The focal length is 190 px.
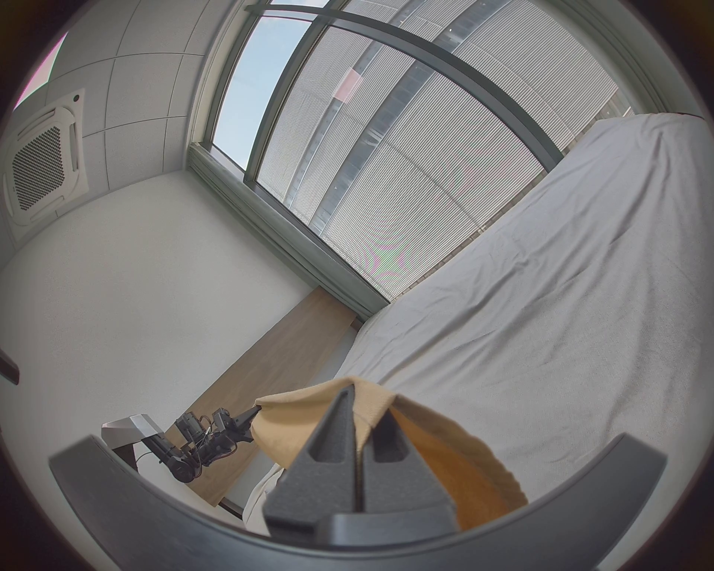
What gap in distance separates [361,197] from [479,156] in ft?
2.450

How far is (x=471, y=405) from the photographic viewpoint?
11.37 inches

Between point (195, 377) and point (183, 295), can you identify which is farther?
point (183, 295)

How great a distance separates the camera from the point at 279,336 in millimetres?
1129

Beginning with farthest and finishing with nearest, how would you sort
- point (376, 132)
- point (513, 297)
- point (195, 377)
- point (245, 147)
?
point (245, 147) > point (376, 132) > point (195, 377) > point (513, 297)

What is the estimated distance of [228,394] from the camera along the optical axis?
787 millimetres

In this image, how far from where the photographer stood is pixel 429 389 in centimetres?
41.8

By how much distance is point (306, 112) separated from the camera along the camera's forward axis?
3.383 ft

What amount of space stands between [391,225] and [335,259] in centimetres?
50.6

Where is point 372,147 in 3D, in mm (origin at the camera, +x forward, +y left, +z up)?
(1007, -95, 825)

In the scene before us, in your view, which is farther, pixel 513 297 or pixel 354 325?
pixel 354 325

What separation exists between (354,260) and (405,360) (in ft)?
3.155

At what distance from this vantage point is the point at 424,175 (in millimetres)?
968

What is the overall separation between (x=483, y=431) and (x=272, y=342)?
1120mm

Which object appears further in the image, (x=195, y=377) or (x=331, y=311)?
(x=331, y=311)

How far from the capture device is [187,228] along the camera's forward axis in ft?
3.958

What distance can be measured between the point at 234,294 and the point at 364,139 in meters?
1.303

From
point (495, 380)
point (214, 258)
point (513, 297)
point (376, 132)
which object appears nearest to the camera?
point (495, 380)

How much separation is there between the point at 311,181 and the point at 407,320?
3.818ft

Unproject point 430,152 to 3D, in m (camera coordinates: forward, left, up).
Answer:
(0.889, -0.409, 0.727)

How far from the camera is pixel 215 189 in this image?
57.14 inches

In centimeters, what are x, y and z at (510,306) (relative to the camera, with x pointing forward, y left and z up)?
(38.3, -36.8, -5.0)

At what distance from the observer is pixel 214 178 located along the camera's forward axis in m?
1.389
